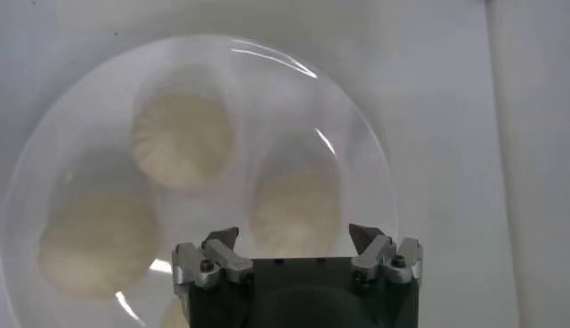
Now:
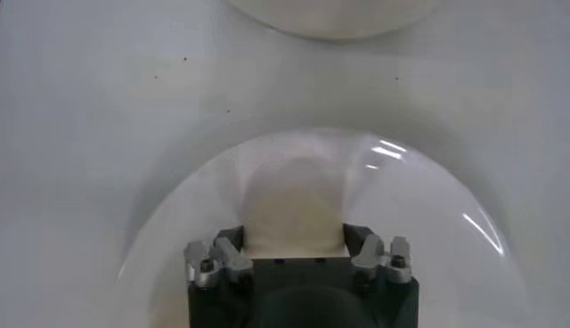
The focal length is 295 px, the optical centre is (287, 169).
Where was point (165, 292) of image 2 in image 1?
[67, 199]
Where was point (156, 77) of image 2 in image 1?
out of view
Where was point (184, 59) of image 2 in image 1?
out of view
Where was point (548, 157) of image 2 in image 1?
[413, 59]
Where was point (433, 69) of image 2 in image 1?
out of view
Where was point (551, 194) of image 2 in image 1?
[418, 90]
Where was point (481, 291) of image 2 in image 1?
[361, 171]
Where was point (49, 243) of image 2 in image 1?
out of view
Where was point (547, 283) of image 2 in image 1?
[418, 163]
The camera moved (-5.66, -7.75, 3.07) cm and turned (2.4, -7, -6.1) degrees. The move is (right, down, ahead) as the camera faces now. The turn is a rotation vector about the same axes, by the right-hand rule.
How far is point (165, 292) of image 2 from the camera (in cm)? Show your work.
Same point in image 1: (67, 199)
Lens distortion: small
Without the rotation = (67, 199) rotated by (-2.4, 7, 6.1) degrees = (116, 189)
Disparity in y = 189 - 292 = -103 px
Pixels from centre = 189 - 169 = 20 px
Depth = (focal length * move down - pixels from centre * move ahead) / disparity = (295 * (-7.75) - 20 * 3.07) / (-103) = (-2286.25 - 61.4) / (-103) = -2347.65 / (-103) = 22.8 cm
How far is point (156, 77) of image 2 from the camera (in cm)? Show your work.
Same point in image 1: out of view, so can't triangulate
Estimated depth: about 25.4 cm
